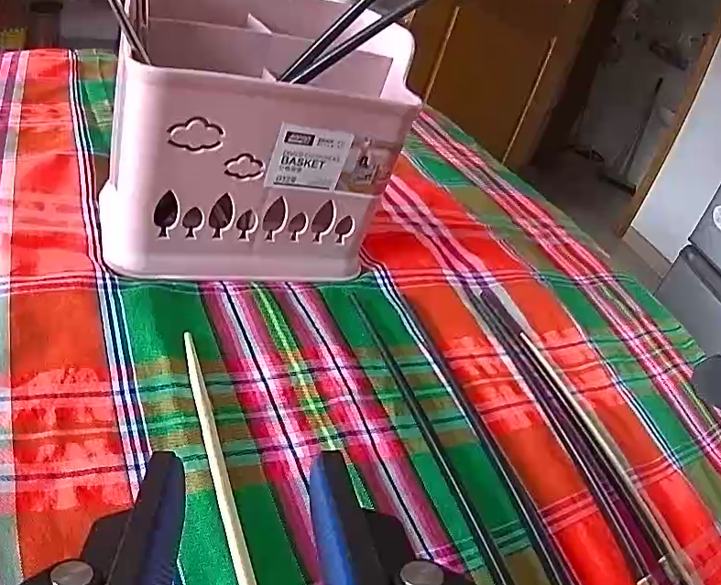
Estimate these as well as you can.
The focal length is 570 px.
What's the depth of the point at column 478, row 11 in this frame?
Maybe 1426 millimeters.
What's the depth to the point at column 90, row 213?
290 millimeters, roughly.
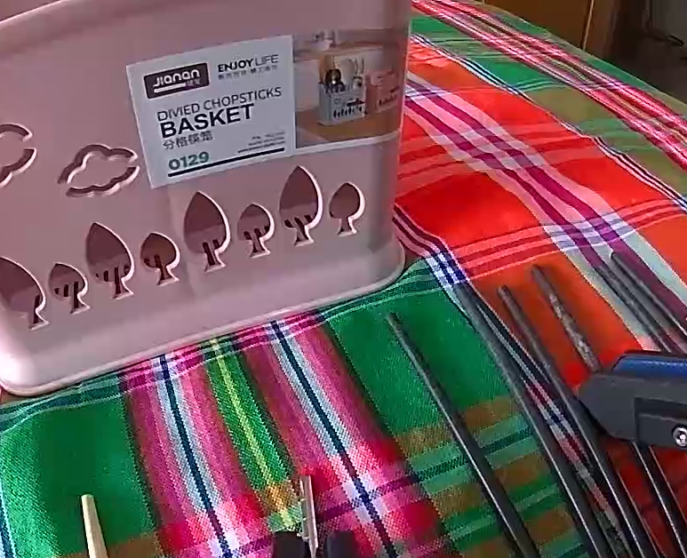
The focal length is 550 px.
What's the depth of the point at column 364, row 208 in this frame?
Maybe 166 millimeters.
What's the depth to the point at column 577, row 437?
139 millimeters, roughly.
